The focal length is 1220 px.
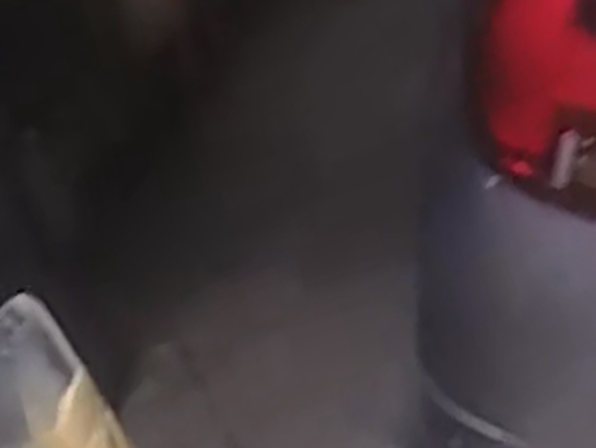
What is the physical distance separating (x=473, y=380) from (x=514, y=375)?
0.102 ft

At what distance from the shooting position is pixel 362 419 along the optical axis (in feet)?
6.793

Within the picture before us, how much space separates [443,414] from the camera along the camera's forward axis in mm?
802

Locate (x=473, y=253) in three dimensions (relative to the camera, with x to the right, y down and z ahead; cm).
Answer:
(10.6, 1.8, 73.4)

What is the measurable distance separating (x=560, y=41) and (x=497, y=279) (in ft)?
0.507

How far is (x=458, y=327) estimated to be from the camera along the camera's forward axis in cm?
76.6

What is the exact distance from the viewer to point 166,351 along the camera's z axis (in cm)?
222.9

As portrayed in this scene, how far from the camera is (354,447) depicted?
2014mm

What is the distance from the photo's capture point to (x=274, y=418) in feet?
6.941

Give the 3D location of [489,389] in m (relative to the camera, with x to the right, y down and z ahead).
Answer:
(0.123, 0.106, 0.774)

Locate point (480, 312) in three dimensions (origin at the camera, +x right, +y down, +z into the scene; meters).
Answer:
(0.113, 0.054, 0.748)

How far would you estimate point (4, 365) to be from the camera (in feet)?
1.295

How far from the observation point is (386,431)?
202.6 centimetres

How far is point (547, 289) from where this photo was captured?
27.99 inches
